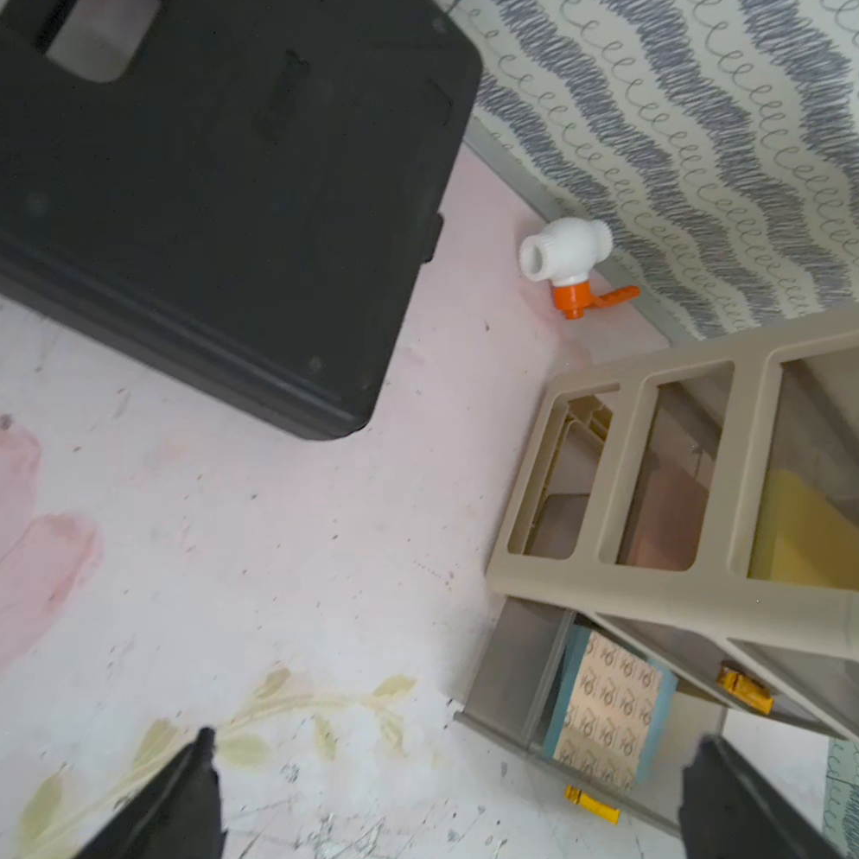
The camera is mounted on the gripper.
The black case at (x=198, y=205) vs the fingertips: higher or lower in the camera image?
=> Higher.
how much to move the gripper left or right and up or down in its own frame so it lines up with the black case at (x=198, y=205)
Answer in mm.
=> 102 mm left; 63 mm up.
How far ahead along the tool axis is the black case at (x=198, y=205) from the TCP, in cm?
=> 18.5 cm.
